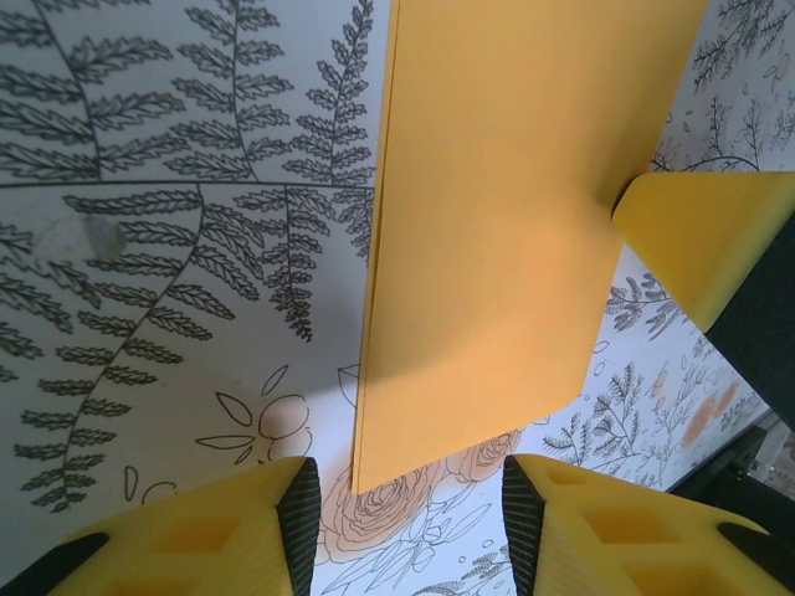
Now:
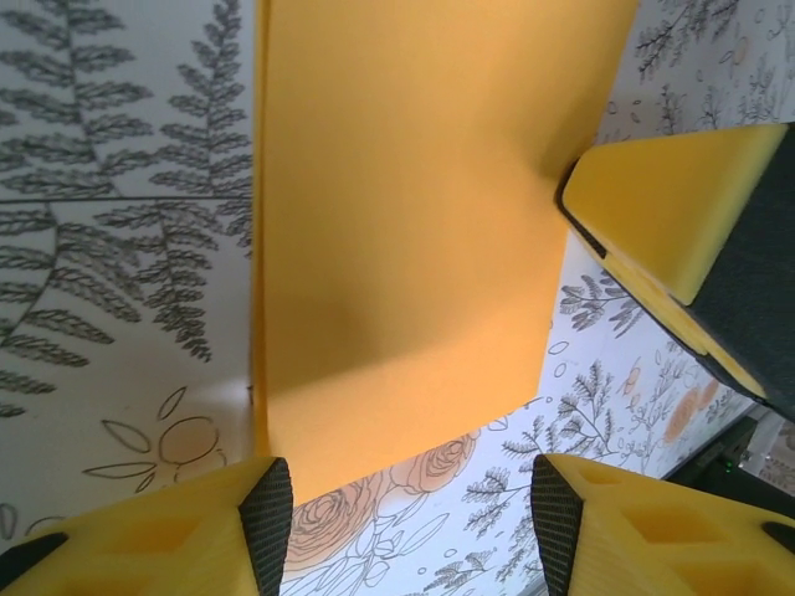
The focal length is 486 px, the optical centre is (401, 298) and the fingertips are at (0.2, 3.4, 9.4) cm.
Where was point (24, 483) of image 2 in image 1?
[147, 448]
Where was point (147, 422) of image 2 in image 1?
[252, 397]
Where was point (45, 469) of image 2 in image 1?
[165, 436]
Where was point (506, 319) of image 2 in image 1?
[560, 316]
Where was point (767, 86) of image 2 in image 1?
out of view
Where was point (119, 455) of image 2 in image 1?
[226, 426]
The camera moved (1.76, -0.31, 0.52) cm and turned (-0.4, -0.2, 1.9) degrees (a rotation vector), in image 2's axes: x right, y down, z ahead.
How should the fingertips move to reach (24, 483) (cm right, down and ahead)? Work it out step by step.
Same point in image 1: (147, 448)
Lens distortion: small
With the camera's turn undone = (147, 448) rotated by (0.4, 0.2, -1.9) degrees = (155, 452)
Shift in x = 155 - 24 = 131 px
Pixels from centre = 155 - 401 = -246 px
Depth = (focal length * move right - pixels from centre * move ahead) / shift = (486 * 1.76 - (-246) * 0.52) / 131 = (855.36 - (-127.92)) / 131 = 983.28 / 131 = 7.5 cm
Right of the camera = (x - centre x) * depth / focal length = (24 - 401) * 7.5 / 486 = -5.8 cm
Down from the camera = (y - centre y) * depth / focal length = (483 - 298) * 7.5 / 486 = 2.9 cm
Offset = (right, down, depth) - fingertips = (-5.8, 2.9, 7.5) - (0.2, 3.4, 9.4) = (-6.0, -0.5, -1.9) cm
Between the fingers? no
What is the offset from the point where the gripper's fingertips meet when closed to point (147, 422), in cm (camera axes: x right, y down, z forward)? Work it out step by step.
Same point in image 1: (252, 397)
Lens distortion: small
With the camera's turn undone = (252, 397) rotated by (0.4, 0.2, -1.9) degrees = (257, 398)
Shift in x = 257 - 147 = 110 px
Pixels from centre = 257 - 401 = -144 px
Depth = (focal length * move right - pixels from centre * move ahead) / shift = (486 * 1.76 - (-144) * 0.52) / 110 = (855.36 - (-74.88)) / 110 = 930.24 / 110 = 8.5 cm
Right of the camera = (x - centre x) * depth / focal length = (147 - 401) * 8.5 / 486 = -4.4 cm
Down from the camera = (y - centre y) * depth / focal length = (422 - 298) * 8.5 / 486 = 2.2 cm
Offset = (right, down, depth) - fingertips = (-4.4, 2.2, 8.5) - (0.2, 3.4, 9.4) = (-4.6, -1.2, -0.9) cm
Between the fingers? maybe
